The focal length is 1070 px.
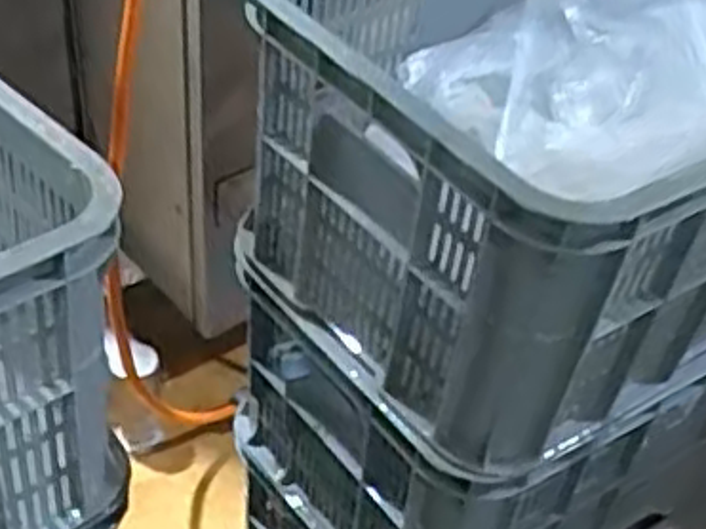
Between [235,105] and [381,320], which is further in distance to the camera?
[235,105]

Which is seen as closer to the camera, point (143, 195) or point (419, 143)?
point (419, 143)

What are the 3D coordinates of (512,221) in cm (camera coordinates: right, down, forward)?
(9.4, -2.4, 65.7)

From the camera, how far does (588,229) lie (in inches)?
25.33

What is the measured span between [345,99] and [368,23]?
0.20 meters

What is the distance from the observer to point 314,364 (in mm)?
927

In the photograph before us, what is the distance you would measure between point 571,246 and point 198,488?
3.920 ft

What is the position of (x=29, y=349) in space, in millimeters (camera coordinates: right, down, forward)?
(-193, 50, 620)

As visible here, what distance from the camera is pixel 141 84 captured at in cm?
153.7

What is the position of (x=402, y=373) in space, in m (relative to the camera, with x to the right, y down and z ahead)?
(0.038, 0.085, 0.829)

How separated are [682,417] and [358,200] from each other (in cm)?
39.6

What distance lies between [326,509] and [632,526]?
30.8 centimetres

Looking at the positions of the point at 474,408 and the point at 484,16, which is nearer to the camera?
the point at 474,408

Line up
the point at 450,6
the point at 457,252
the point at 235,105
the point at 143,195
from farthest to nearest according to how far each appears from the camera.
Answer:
1. the point at 143,195
2. the point at 235,105
3. the point at 450,6
4. the point at 457,252

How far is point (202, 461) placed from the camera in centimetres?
178.6

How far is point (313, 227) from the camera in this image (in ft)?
2.86

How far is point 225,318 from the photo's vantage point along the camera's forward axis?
1738 millimetres

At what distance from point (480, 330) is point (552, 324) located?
0.05 metres

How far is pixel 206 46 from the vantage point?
1.41 meters

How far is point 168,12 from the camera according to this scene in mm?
1405

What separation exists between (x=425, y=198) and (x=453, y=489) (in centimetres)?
24.4

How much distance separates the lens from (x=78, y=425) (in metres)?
0.68

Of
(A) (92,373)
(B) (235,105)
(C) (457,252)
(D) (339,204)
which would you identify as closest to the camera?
(A) (92,373)
